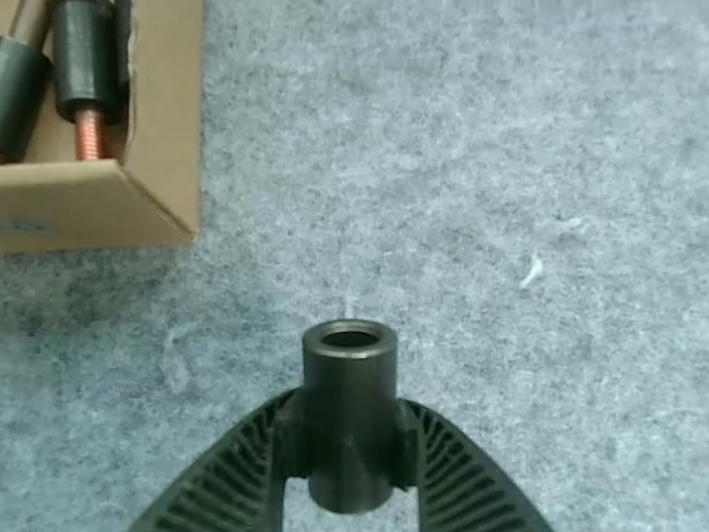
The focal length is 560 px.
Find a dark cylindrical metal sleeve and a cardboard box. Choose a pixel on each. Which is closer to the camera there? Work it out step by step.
Dark cylindrical metal sleeve: at (350, 356), depth ≈ 10.4 cm
Cardboard box: at (48, 203), depth ≈ 14.1 cm
Comparison: 10.4 < 14.1
Closer: dark cylindrical metal sleeve
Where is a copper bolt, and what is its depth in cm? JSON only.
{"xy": [89, 119], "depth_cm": 17.3}
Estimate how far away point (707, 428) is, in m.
0.16
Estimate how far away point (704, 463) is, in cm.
16.3
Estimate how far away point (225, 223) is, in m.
0.18
